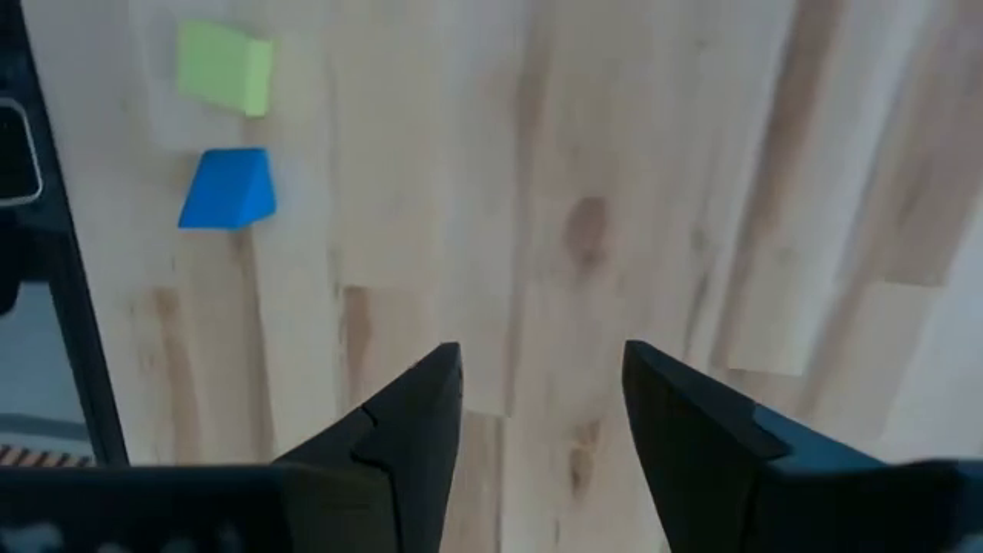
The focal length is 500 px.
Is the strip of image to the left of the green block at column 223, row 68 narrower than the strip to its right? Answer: yes
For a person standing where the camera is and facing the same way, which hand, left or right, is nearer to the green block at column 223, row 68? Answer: left
